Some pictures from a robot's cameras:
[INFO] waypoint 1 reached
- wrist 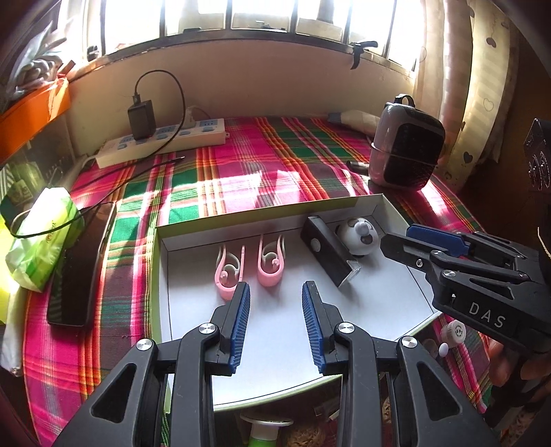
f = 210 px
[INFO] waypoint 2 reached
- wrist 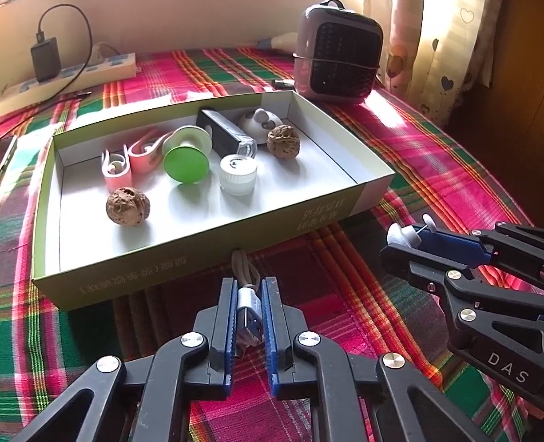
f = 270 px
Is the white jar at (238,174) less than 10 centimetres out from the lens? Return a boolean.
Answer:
False
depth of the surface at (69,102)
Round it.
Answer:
27 centimetres
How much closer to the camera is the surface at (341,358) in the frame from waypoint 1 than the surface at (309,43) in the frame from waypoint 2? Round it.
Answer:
21 centimetres
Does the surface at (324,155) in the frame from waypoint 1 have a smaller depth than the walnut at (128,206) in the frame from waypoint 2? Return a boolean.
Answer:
False
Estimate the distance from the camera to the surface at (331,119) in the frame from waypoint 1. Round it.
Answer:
44 centimetres
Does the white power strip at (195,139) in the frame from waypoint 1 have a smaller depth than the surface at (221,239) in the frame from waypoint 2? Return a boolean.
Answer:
False
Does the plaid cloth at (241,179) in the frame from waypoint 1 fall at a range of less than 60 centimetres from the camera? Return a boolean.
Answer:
True
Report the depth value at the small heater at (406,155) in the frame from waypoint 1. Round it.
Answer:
24 centimetres
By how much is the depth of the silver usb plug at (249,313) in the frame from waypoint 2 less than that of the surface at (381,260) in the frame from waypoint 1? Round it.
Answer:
10 centimetres
